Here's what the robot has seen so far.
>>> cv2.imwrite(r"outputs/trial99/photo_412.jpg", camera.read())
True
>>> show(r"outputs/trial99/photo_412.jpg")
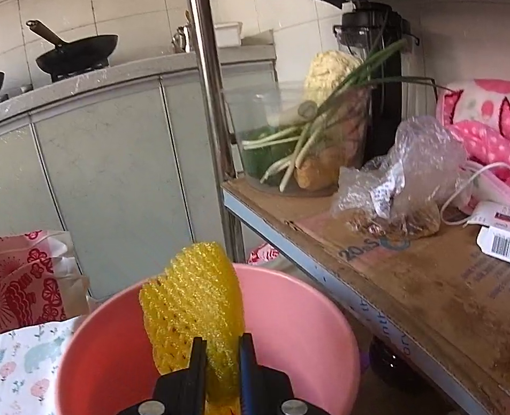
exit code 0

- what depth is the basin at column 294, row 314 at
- About 0.282 metres.
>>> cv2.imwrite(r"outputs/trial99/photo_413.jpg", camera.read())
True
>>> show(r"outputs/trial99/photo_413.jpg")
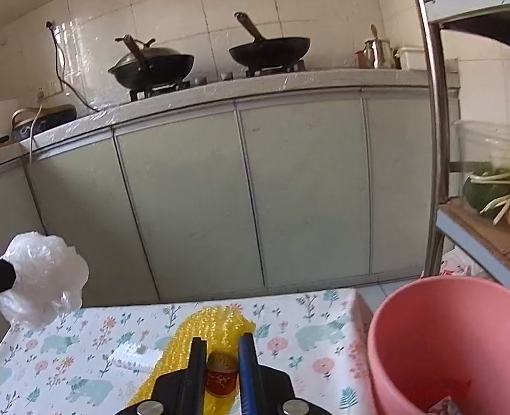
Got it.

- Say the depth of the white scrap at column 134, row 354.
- 0.326 metres, roughly.
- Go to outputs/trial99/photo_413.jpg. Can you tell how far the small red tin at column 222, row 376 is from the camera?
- The depth is 0.111 metres.
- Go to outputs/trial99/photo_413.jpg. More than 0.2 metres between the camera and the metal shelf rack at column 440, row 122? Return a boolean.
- true
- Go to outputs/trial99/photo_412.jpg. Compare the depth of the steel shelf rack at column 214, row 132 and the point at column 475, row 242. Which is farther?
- The steel shelf rack at column 214, row 132 is the more distant one.
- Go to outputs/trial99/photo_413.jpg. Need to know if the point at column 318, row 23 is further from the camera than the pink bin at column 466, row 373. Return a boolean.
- true
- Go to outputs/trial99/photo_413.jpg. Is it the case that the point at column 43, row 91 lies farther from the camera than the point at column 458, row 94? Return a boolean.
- true
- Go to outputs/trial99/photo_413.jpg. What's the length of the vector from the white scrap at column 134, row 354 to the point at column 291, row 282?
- Around 0.887 metres.
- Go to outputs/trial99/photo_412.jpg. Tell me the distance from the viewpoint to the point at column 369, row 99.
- I'd estimate 0.426 metres.
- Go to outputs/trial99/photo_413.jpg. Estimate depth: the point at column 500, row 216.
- Looks like 0.425 metres.
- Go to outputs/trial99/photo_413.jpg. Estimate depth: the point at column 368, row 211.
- About 1.079 metres.
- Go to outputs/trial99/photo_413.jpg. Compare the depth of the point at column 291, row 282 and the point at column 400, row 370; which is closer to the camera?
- the point at column 400, row 370
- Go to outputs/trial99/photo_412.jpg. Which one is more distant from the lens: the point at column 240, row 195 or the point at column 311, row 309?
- The point at column 240, row 195, by depth.
